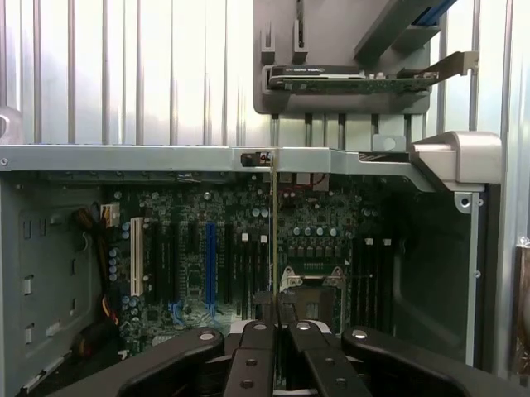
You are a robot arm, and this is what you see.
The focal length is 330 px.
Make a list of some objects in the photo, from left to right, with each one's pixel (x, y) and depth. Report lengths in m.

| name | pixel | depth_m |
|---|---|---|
| green computer motherboard | [195, 251] | 0.368 |
| gray plastic holder | [375, 36] | 0.325 |

